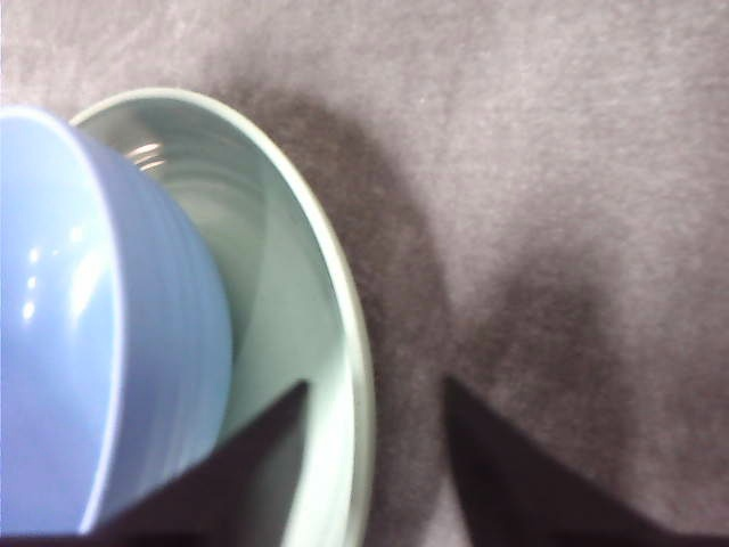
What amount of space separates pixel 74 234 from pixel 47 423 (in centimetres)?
6.4

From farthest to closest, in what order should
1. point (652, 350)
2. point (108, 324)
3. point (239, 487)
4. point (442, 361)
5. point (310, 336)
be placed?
point (108, 324) > point (310, 336) > point (442, 361) > point (652, 350) > point (239, 487)

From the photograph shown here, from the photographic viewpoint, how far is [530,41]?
0.426 feet

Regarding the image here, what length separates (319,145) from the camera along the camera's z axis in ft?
0.526

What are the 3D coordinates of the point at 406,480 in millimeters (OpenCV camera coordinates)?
(8, 54, 134)

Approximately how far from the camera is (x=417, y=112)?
144mm

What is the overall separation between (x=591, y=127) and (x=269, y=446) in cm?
9.9

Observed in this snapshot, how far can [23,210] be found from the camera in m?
0.167

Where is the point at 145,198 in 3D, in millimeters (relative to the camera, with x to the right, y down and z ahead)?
(-55, -18, 124)

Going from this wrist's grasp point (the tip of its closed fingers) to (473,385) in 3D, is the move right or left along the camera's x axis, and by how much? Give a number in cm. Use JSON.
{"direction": "right", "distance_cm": 2.4}

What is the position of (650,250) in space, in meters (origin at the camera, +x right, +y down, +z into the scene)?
(0.060, -0.005, 0.111)

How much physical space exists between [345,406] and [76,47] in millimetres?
220

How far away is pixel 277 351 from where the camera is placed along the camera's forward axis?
0.525ft

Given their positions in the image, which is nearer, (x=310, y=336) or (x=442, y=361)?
(x=442, y=361)

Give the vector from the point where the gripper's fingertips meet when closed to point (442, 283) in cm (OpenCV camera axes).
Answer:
(1.7, -2.7, 1.2)

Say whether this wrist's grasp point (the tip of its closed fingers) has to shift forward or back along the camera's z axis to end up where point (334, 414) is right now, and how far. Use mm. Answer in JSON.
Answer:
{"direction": "forward", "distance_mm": 18}

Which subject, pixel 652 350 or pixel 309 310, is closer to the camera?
pixel 652 350

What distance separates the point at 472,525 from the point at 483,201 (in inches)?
2.95

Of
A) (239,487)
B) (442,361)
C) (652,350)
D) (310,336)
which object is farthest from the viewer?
(310,336)

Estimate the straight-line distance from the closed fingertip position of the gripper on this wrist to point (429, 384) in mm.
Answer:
17

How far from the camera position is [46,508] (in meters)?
0.154

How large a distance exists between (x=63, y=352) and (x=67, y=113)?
0.123 metres

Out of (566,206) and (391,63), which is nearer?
(566,206)

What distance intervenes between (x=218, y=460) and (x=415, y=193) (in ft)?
0.283

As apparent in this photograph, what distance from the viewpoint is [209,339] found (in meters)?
0.128

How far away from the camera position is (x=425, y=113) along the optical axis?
143 mm

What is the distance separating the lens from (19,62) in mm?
272
